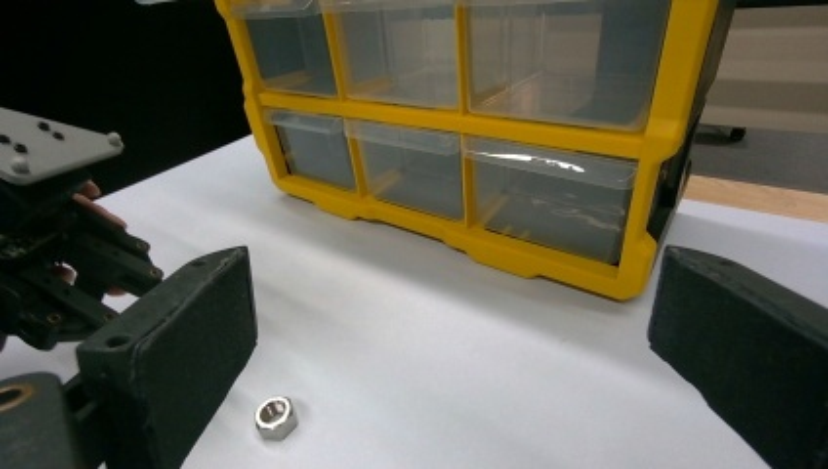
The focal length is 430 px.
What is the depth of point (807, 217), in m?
0.36
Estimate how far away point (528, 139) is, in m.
0.27
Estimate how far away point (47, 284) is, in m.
0.21
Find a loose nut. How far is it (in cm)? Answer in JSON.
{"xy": [276, 419], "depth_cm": 24.6}
